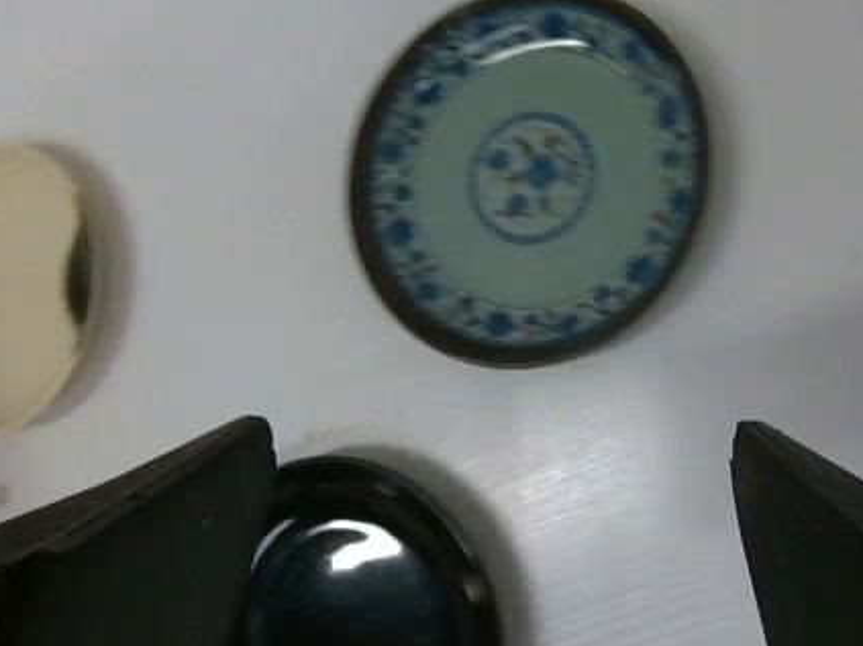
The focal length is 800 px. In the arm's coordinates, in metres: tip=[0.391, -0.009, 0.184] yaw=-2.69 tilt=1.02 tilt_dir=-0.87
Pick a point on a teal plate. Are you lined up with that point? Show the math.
Teal plate: pixel (527, 186)
Where the gripper would land if lowered straight down: (679, 425)
Gap right in the picture ≈ -0.059 m
Gap up in the picture ≈ 0.095 m
Picture right, in the arm's axes = (cos(yaw), sin(yaw)) = (cos(-2.69), sin(-2.69)) = (-0.900, -0.436)
Picture up, in the arm's axes = (-sin(yaw), cos(yaw)) = (0.436, -0.900)
Move = gap right · picture right + gap up · picture up = -0.059 · (-0.900, -0.436) + 0.095 · (0.436, -0.900) = (0.095, -0.060) m
Target = tip + move = (0.391, -0.009) + (0.095, -0.060) = (0.486, -0.069) m
Distance to move = √(0.095² + (-0.060)²) = 0.112 m
Lined up (within 0.02 m)? 0.112 ≥ 0.02, so no
